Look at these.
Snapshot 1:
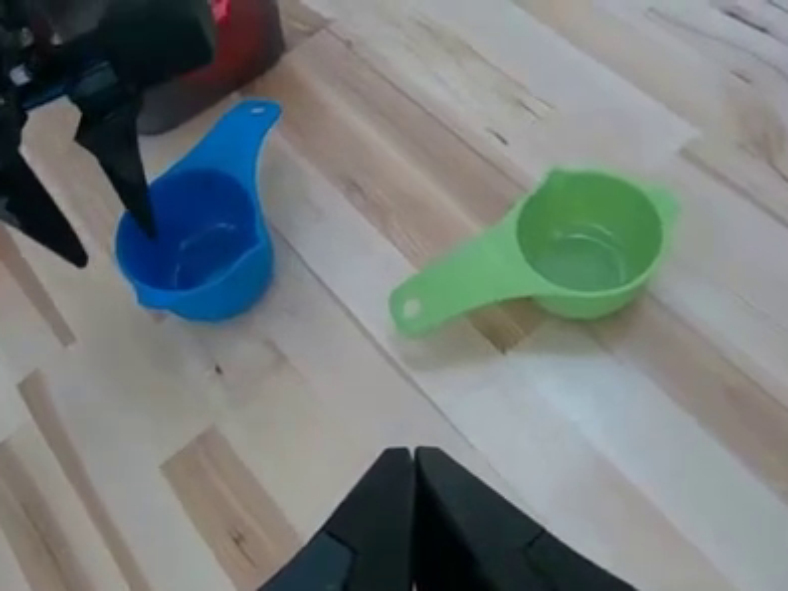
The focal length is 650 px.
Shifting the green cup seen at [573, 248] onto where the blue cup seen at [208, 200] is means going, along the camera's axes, 20 centimeters left, 3 centimeters up and 3 centimeters forward.
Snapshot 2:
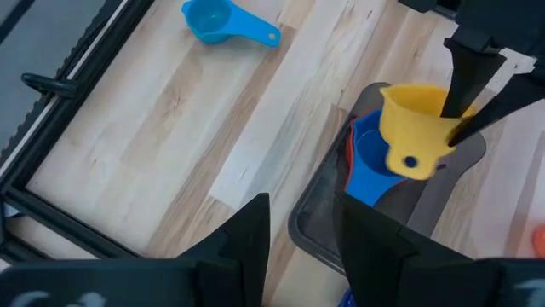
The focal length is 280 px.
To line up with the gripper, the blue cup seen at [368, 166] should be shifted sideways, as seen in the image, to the left.
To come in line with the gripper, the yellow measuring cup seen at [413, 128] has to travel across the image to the left.
